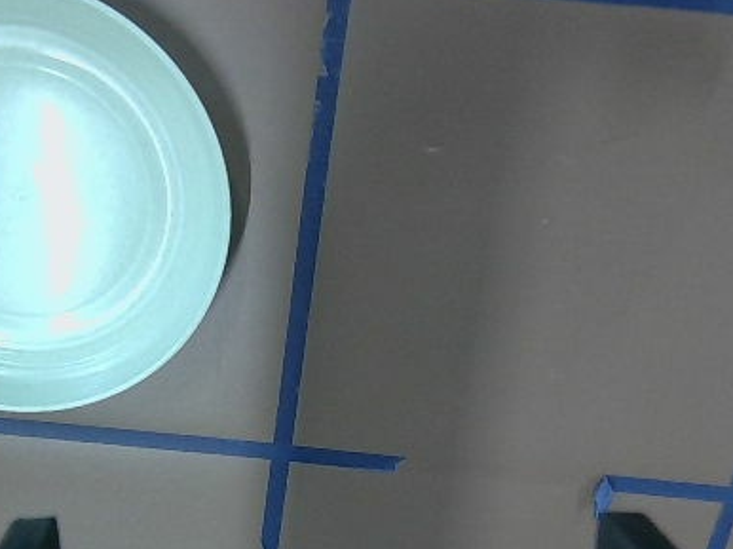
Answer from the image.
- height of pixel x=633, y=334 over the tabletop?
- around 0.0 centimeters
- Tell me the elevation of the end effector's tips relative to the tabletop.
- around 26.6 centimeters
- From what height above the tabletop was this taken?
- around 39.9 centimeters
